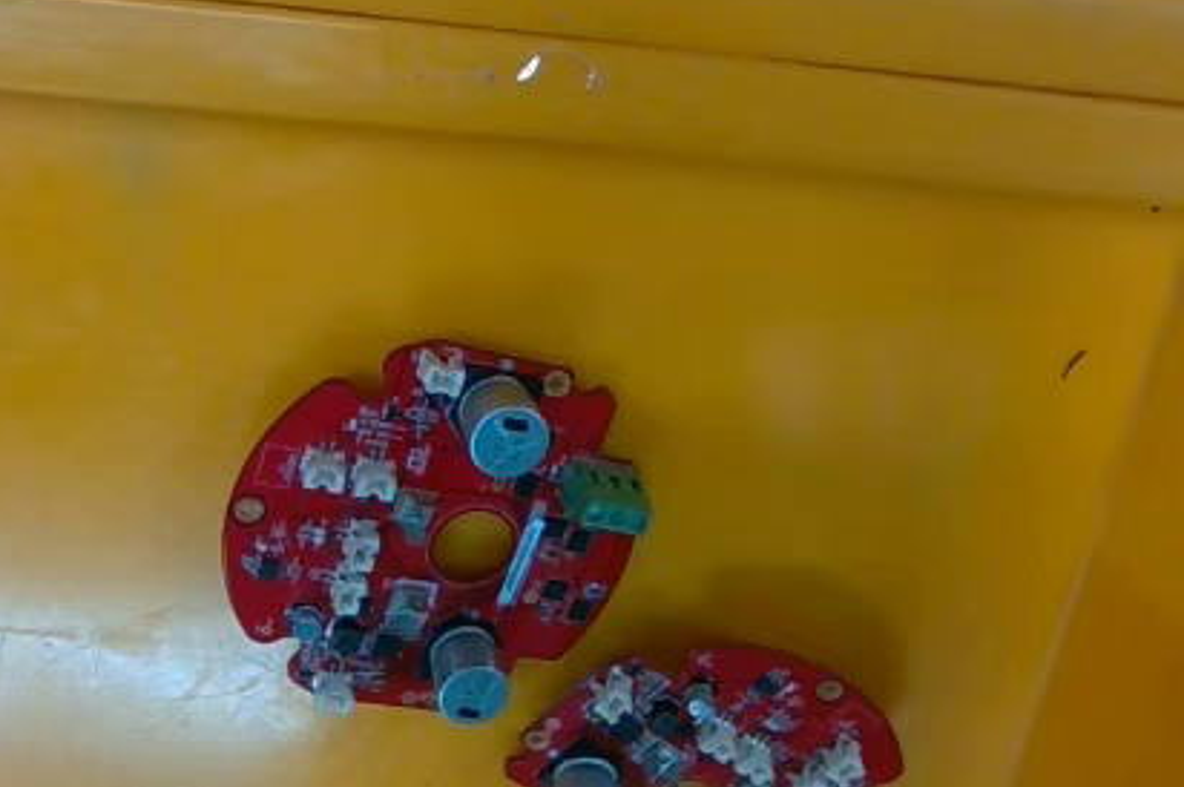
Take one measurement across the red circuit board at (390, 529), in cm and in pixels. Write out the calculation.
Actual size ~ 7.3 cm
Opposite edges: (224, 550), (561, 509)
Apparent size = sqrt((561 - 224)**2 + (550 - 509)**2) = 339 px
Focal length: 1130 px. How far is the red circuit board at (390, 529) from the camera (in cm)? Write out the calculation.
Depth = focal length * actual size / apparent size = 1130 * 7.3 / 339 = 24.3 cm
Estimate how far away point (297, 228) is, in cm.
22.9
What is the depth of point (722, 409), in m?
0.247
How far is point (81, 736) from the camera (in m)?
0.270
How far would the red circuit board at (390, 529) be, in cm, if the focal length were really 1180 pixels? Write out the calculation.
Depth = focal length * actual size / apparent size = 1180 * 7.3 / 339 = 25.4 cm
